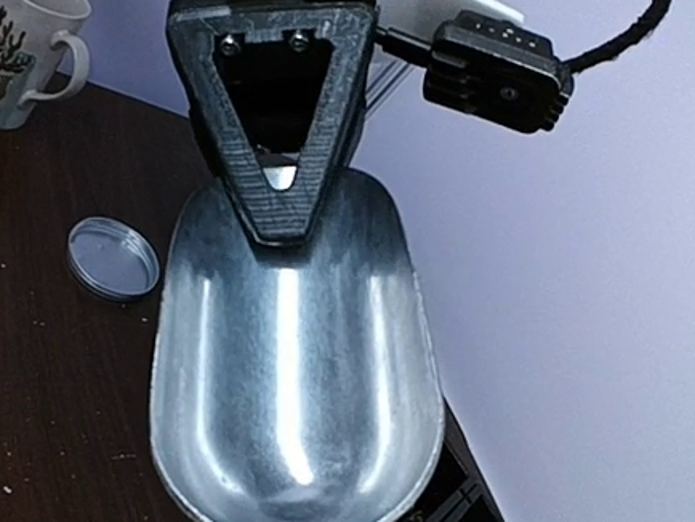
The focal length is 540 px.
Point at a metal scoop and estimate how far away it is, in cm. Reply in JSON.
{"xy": [300, 402], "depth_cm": 11.8}
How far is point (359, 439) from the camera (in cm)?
11.3
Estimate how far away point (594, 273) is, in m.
0.59
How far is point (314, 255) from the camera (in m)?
0.14
